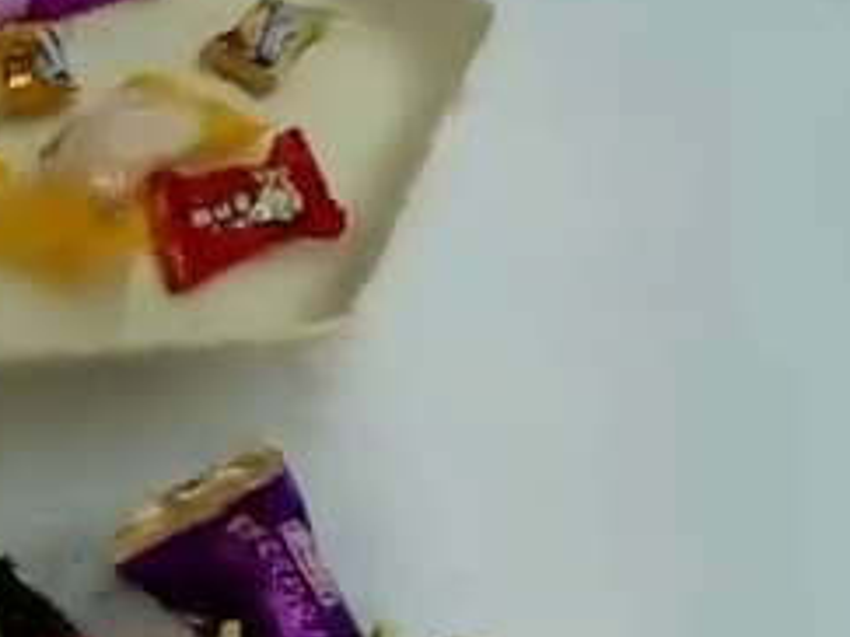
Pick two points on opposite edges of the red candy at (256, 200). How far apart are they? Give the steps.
Real size ≈ 4.3 cm
Edge pixels: (155, 237), (323, 176)
Size in pixels = √((323 − 155)² + (237 − 176)²) = 179 px
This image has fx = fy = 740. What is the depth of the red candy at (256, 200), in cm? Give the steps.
Depth = focal length × real size ÷ size in pixels = 740 × 4.3 ÷ 179 = 17.8 cm
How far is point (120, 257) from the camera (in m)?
0.160
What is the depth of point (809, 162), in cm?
22.5
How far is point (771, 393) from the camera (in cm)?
17.8
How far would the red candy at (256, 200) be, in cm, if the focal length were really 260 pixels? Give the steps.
Depth = focal length × real size ÷ size in pixels = 260 × 4.3 ÷ 179 = 6.2 cm
